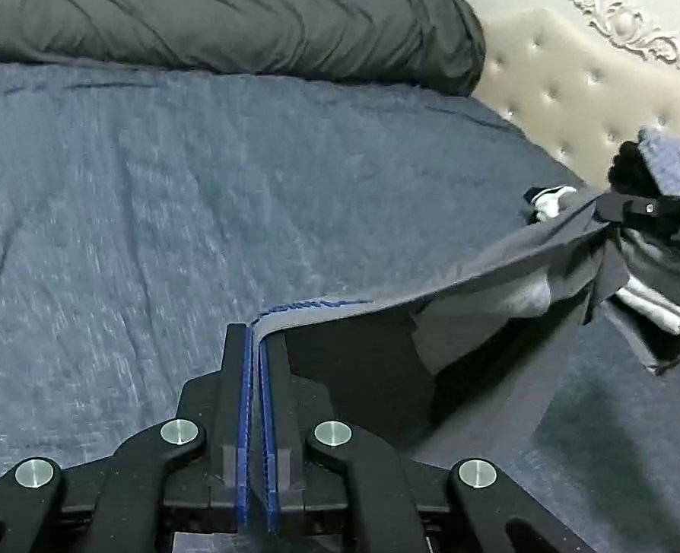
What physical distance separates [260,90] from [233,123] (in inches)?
7.00

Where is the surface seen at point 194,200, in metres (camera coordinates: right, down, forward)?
(-0.185, -0.096, 0.568)

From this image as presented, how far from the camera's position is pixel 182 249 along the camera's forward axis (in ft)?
1.617

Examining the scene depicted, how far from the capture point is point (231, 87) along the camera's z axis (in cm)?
87.2

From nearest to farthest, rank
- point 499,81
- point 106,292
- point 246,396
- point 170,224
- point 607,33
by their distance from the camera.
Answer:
point 246,396, point 106,292, point 170,224, point 607,33, point 499,81

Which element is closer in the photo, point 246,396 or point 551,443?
point 246,396

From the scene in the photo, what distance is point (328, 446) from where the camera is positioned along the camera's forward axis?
7.7 centimetres

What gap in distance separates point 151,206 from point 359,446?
1.708 feet

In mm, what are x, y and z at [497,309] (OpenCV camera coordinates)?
(71, 16, 201)

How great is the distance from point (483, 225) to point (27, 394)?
27.10 inches

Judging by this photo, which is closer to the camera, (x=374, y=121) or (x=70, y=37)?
(x=70, y=37)

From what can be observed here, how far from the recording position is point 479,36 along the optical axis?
1105mm

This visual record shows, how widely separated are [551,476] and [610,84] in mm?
857

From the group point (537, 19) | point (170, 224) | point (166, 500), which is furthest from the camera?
point (537, 19)

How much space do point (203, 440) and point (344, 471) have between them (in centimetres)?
2.5

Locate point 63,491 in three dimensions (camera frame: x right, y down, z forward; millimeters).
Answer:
(-42, 37, 60)

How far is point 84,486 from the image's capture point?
0.063 m

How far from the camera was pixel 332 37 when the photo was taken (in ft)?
3.232

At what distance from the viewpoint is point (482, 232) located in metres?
0.740

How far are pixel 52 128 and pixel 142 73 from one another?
0.297 metres

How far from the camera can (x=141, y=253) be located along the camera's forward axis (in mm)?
465

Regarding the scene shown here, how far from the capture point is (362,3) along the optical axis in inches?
40.86

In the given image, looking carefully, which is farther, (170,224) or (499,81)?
(499,81)
